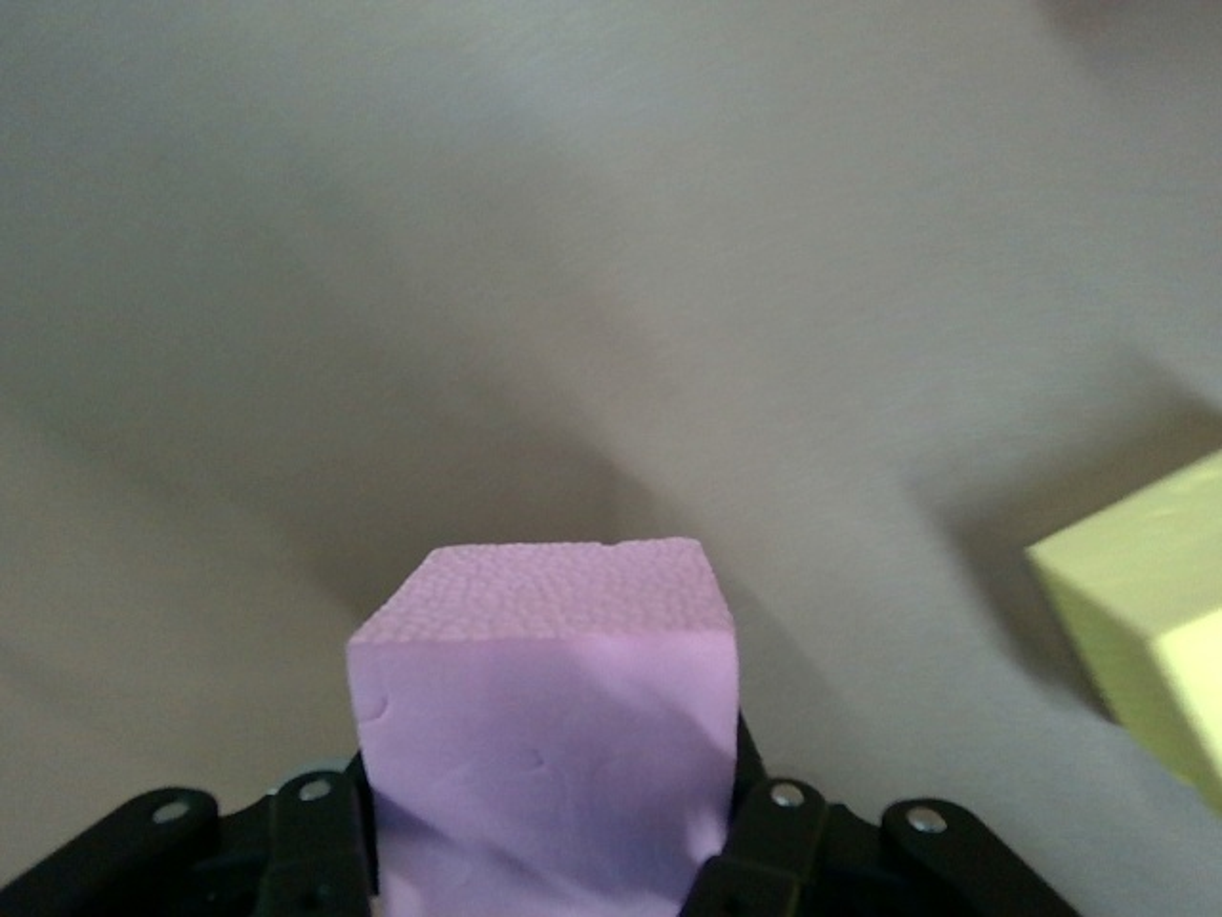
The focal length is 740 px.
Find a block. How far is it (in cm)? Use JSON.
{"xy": [545, 688], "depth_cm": 11.0}
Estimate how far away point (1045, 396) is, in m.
0.185
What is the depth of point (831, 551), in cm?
19.9
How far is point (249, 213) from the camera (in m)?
0.201
